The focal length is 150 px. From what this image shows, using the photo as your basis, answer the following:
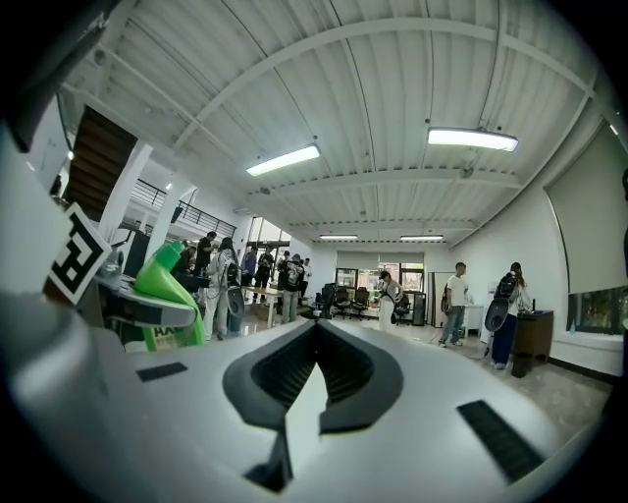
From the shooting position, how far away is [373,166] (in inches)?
81.69

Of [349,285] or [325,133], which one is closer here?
[325,133]

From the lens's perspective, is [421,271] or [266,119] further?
[421,271]

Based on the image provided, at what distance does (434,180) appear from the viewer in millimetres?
1785

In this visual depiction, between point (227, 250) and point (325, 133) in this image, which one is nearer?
point (325, 133)

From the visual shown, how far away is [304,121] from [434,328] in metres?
5.851

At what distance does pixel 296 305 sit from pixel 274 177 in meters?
2.723

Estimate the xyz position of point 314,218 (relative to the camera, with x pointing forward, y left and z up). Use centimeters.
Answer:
(425.5, 0.2, 82.3)

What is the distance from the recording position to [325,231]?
4.740 meters

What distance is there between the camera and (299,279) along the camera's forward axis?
332.7 centimetres

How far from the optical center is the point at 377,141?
1654mm

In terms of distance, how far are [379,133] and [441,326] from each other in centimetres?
537.0

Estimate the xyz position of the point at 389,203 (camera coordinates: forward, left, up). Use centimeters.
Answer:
(299.0, -162.9, 94.3)

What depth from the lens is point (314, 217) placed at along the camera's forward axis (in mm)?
4177

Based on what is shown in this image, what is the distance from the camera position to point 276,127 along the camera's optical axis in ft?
5.290

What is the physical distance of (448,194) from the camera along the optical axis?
219.6 centimetres

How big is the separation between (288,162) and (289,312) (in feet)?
9.718
